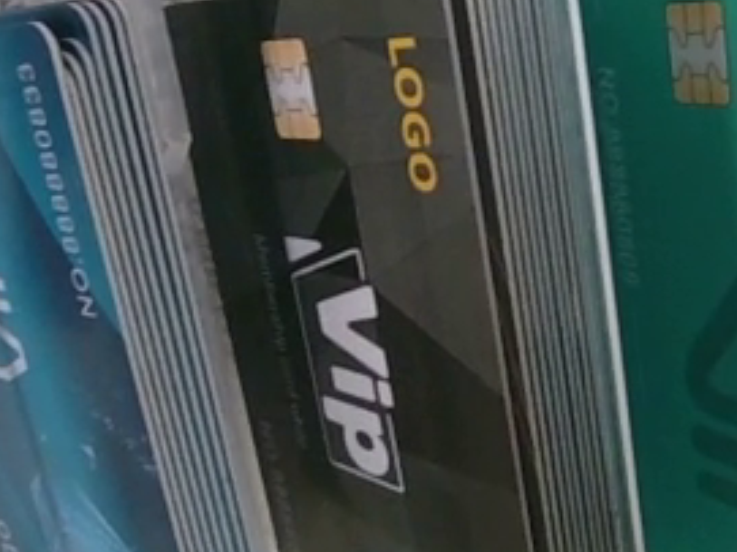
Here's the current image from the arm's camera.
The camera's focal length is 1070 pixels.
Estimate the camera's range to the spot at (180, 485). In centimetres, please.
12 cm
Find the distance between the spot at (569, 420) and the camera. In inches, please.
4 in
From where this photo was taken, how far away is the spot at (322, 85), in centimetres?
11 cm
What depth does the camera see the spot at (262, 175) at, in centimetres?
12 cm
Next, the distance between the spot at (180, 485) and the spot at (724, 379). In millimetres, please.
61 mm
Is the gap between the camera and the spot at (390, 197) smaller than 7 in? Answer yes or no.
yes
